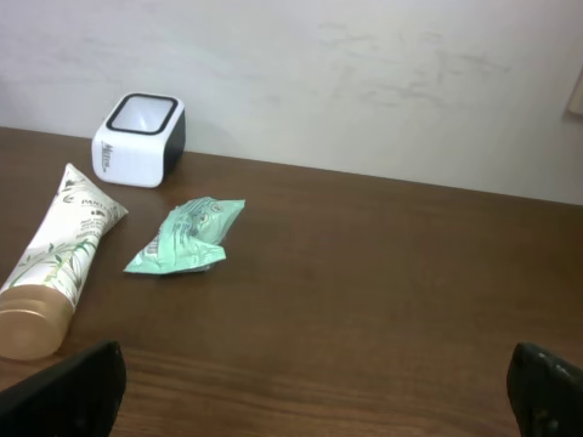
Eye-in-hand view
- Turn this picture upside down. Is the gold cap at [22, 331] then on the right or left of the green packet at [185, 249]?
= right
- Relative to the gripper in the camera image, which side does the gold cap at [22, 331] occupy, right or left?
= left
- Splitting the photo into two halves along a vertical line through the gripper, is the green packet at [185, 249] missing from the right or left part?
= right
